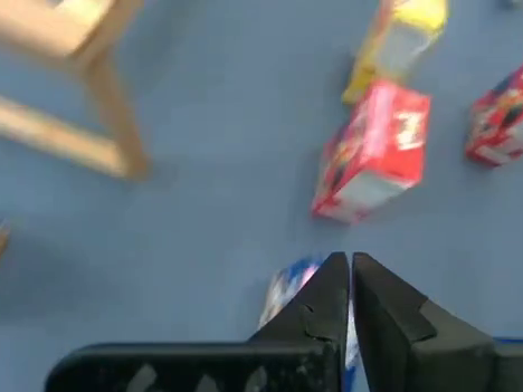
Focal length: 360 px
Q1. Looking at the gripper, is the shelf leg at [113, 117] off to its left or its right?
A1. Left.

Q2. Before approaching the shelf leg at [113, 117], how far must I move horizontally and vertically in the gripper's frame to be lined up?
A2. 0.13 m left, 0.03 m up.

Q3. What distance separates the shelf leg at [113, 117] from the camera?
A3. 0.22 m.

